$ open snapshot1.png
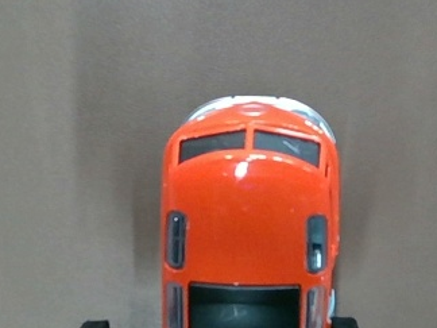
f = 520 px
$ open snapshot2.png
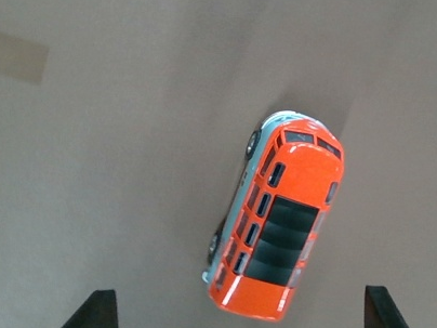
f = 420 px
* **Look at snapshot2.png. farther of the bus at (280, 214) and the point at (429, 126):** The point at (429, 126).
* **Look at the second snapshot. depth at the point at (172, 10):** 25 centimeters.
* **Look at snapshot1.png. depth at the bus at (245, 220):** 12 centimeters.
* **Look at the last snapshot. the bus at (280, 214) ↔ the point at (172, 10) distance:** 14 centimeters.
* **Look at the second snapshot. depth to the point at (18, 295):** 29 centimeters.
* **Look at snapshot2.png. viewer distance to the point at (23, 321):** 29 centimeters.
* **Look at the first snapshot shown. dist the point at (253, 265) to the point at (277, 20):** 9 centimeters.
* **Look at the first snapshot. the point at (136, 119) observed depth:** 18 centimeters.
